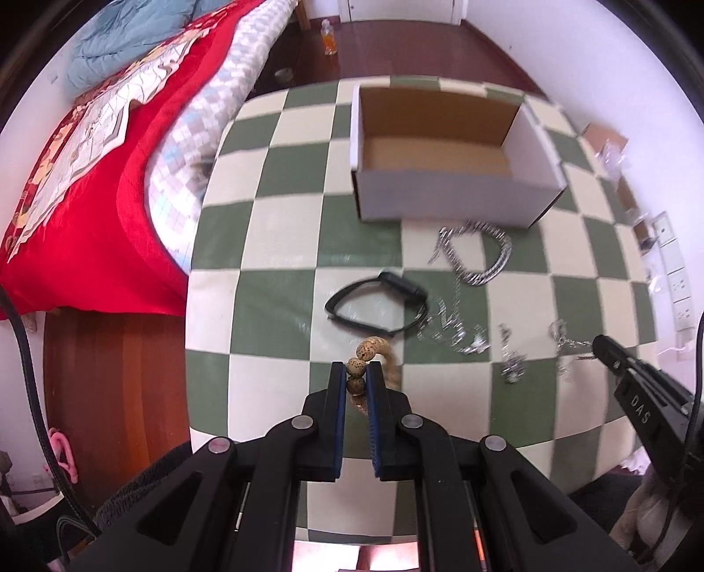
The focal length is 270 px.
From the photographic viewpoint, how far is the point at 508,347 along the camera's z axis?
198 mm

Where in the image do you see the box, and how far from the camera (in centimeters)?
(440, 145), 25.2 centimeters

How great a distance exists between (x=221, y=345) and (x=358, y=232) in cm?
16.0

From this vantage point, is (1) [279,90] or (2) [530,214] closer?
(2) [530,214]

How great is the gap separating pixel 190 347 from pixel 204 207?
15.7cm

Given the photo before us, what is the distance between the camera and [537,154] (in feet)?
0.599

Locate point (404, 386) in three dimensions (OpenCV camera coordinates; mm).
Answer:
(39, 68, 199)

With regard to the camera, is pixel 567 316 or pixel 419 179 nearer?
pixel 419 179

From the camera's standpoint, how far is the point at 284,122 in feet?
0.930

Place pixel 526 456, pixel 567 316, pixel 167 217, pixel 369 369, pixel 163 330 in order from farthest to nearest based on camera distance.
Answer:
pixel 163 330
pixel 167 217
pixel 567 316
pixel 526 456
pixel 369 369

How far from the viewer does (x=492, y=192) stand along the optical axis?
181 millimetres

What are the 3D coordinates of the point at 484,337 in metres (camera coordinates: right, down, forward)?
(0.107, 0.032, 0.202)

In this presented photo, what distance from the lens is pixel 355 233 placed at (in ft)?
0.768

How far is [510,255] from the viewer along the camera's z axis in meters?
0.217

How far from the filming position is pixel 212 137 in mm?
321

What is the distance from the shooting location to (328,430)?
7.3 centimetres

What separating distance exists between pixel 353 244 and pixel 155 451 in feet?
3.038

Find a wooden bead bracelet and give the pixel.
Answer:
(357,366)

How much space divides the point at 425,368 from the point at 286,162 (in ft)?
0.822
